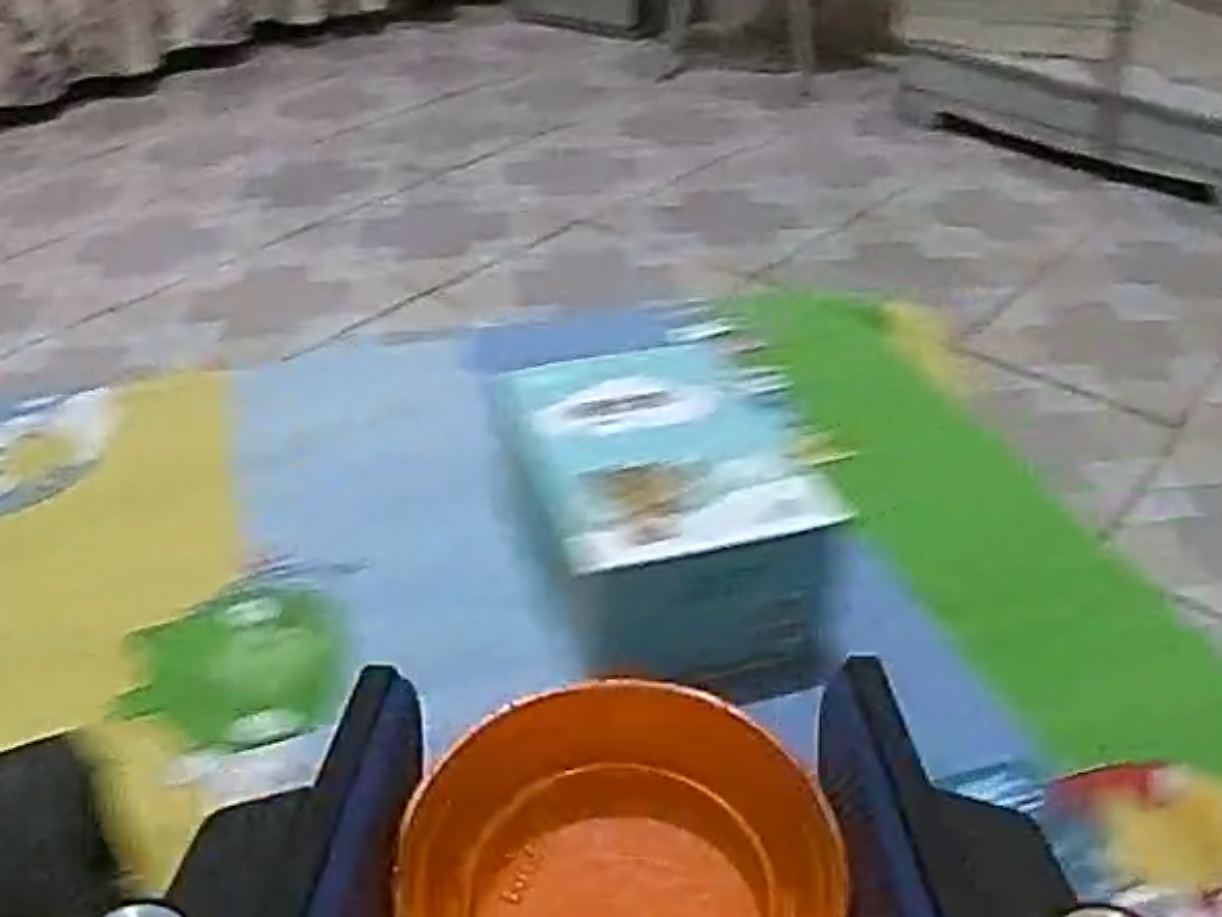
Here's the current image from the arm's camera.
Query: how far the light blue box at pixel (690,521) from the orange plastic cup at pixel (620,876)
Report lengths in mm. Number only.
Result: 231
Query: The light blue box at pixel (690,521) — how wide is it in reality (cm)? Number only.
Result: 7.7
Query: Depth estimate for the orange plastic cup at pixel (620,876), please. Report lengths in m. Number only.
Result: 0.103
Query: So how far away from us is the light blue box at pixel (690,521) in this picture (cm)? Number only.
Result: 33.3
